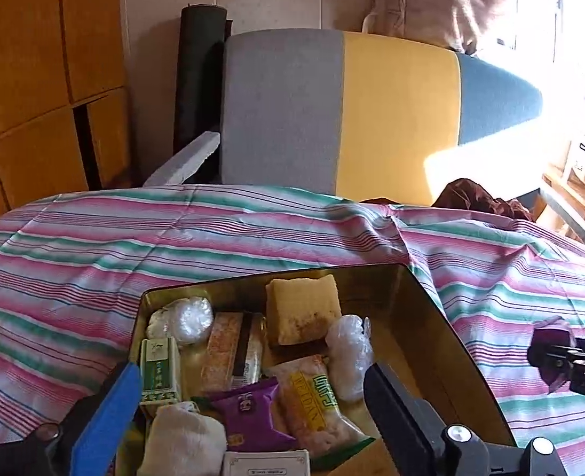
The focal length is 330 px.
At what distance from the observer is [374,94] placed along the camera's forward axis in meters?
0.913

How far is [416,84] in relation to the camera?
887mm

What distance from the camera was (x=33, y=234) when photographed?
18.19 inches

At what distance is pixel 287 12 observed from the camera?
101.8 centimetres

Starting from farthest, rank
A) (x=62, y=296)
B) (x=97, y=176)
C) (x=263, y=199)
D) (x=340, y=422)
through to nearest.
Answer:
(x=97, y=176)
(x=263, y=199)
(x=62, y=296)
(x=340, y=422)

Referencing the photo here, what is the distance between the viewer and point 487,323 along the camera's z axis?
333 millimetres

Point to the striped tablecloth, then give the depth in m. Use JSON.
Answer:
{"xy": [51, 274], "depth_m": 0.374}

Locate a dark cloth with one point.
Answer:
[478, 205]

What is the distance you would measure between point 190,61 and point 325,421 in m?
1.136

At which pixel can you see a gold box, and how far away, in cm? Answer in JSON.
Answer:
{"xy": [441, 328], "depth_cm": 27.8}

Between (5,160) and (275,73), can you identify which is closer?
(5,160)

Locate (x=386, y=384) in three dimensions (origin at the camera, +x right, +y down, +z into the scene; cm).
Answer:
(3.1, 4.6, 9.5)

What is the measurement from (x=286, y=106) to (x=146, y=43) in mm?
709

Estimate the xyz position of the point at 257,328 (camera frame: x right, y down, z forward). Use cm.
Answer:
(-3.3, 8.5, 30.0)

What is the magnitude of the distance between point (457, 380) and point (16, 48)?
1151 mm

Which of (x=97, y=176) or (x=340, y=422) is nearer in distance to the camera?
(x=340, y=422)

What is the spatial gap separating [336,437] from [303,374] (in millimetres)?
64

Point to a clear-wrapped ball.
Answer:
[348, 349]

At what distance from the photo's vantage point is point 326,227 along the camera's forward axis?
1.623 feet

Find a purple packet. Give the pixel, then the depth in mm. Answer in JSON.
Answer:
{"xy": [251, 416], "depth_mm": 207}

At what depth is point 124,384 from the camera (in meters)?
0.087

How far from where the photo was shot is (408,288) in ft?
1.086

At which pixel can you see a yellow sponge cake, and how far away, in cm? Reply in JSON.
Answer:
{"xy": [302, 309], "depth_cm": 29.5}
